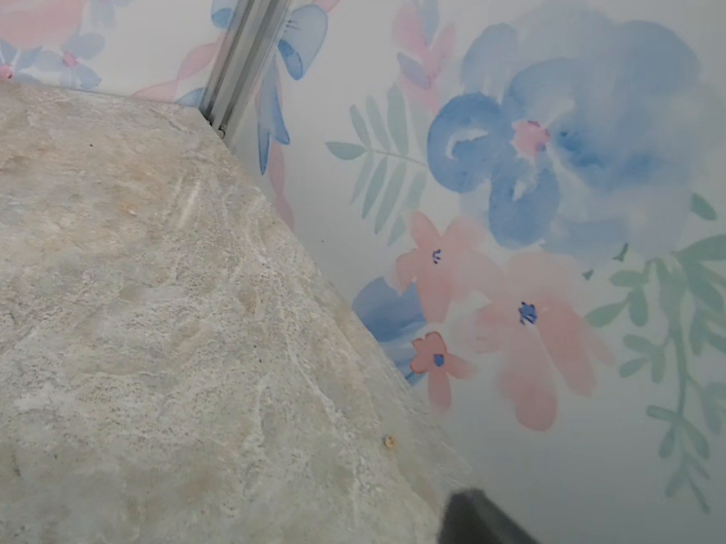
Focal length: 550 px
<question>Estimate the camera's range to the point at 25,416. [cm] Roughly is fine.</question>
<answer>The camera is 20 centimetres from the point at 25,416.</answer>
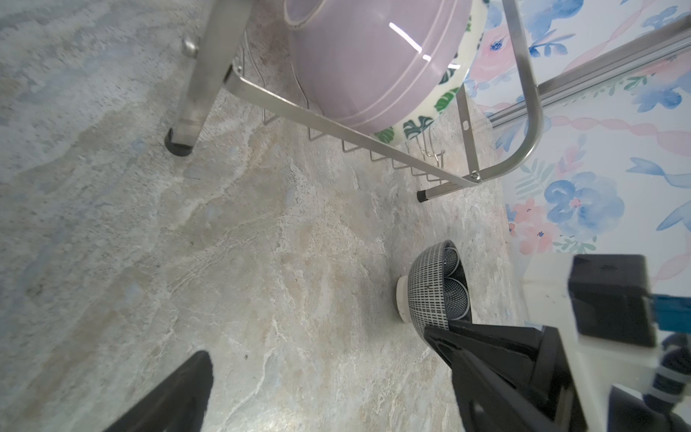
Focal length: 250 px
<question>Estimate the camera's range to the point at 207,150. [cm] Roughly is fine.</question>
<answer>The camera is 17 centimetres from the point at 207,150.</answer>
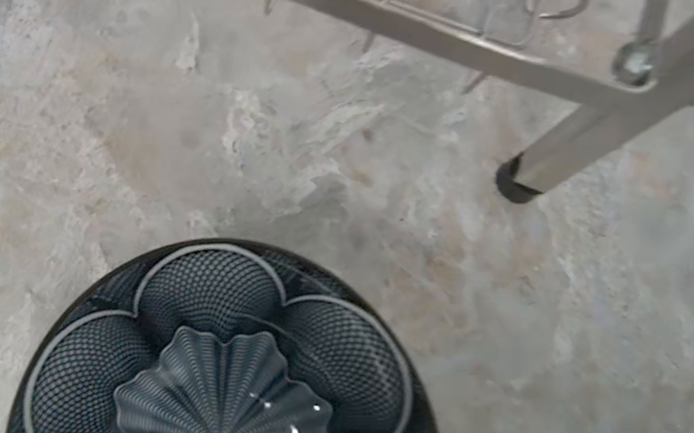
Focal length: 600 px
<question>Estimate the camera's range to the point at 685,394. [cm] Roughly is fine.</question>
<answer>The camera is 25 centimetres from the point at 685,394.</answer>
